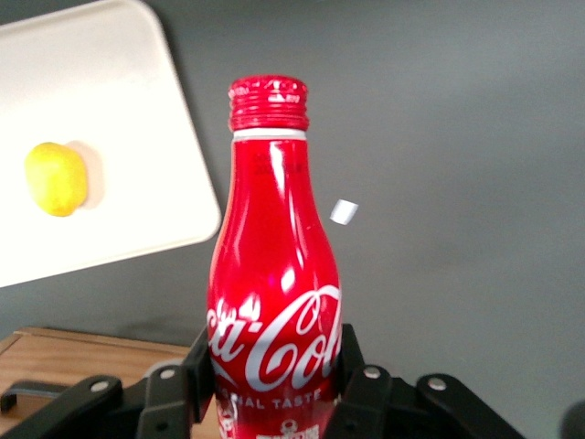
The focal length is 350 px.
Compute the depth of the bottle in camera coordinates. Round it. 11 cm
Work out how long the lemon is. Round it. 8 cm
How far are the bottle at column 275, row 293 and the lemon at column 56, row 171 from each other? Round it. 36 cm
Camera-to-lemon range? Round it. 37 cm
